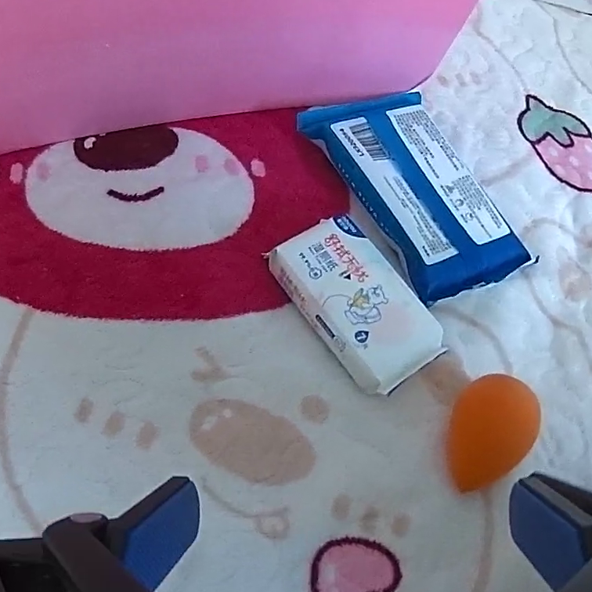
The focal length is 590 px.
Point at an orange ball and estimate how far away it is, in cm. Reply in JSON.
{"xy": [495, 420], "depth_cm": 24.2}
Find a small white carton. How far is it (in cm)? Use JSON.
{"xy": [334, 275], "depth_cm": 25.8}
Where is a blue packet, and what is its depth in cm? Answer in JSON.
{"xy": [430, 207], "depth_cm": 28.6}
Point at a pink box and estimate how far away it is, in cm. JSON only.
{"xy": [108, 48], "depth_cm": 21.5}
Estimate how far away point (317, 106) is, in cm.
31.3
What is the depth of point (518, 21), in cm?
39.1
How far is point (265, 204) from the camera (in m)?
0.279
